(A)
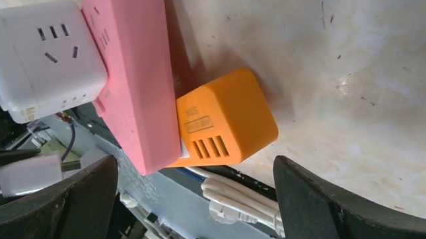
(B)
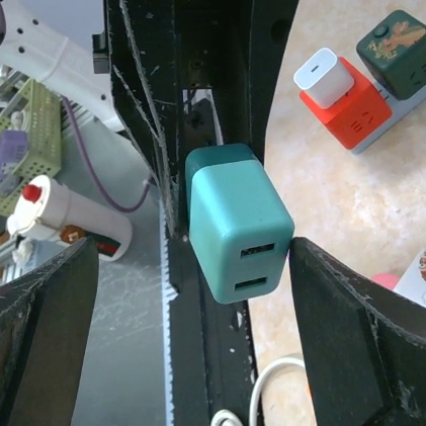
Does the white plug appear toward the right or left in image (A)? left
